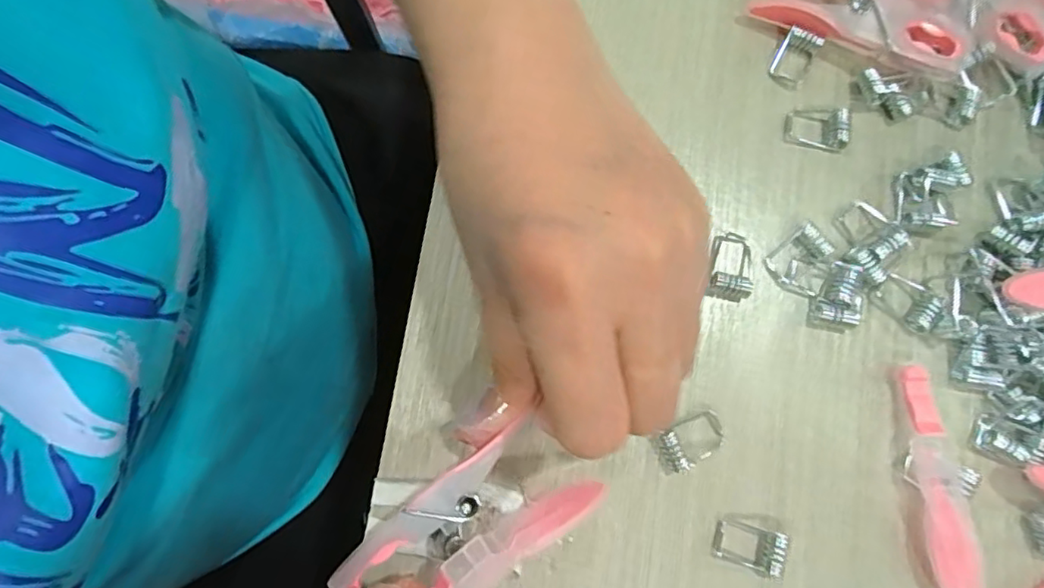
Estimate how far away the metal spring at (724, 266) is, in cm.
21.2
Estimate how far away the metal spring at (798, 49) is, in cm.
22.6
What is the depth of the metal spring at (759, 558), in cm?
19.5
